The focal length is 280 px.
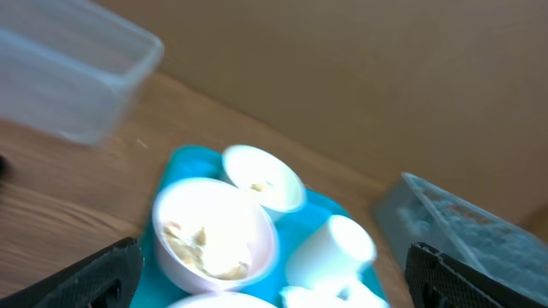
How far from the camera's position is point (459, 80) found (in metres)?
0.603

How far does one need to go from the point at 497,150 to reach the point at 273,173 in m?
0.653

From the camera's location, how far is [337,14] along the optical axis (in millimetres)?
522

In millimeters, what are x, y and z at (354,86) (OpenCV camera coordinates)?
(172, -147, 601)

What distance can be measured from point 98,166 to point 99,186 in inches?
1.23

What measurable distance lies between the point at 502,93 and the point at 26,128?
85.3 cm

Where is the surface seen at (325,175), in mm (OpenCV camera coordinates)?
(107, 45, 592)

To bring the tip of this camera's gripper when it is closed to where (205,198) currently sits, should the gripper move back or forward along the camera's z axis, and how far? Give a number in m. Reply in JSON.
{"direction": "forward", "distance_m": 0.200}

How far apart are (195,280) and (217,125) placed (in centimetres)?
33.6

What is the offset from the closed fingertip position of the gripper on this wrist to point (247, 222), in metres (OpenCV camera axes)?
(-0.030, 0.041, 0.212)

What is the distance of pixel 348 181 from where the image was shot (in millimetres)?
632

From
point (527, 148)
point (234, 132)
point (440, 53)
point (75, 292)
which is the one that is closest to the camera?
point (75, 292)

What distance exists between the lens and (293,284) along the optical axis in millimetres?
303

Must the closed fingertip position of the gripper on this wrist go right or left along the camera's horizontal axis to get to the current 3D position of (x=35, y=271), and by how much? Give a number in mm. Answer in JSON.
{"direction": "left", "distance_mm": 173}

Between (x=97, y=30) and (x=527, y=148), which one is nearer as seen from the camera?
(x=97, y=30)

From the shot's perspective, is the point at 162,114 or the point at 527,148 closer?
the point at 162,114

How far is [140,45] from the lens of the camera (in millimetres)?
408

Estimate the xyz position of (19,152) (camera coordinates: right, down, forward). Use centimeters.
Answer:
(-24.6, -0.2, 26.4)

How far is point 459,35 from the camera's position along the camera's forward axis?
0.552 metres

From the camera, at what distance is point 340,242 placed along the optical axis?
27.8 centimetres

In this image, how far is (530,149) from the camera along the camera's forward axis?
0.713m

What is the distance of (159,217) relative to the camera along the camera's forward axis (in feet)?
0.778

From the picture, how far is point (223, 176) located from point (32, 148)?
0.640 ft

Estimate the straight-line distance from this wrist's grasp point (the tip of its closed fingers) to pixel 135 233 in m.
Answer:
0.217

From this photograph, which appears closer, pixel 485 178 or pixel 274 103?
pixel 274 103

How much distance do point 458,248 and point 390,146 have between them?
0.327 m

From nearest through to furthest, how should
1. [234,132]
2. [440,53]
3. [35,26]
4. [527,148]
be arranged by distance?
1. [35,26]
2. [234,132]
3. [440,53]
4. [527,148]
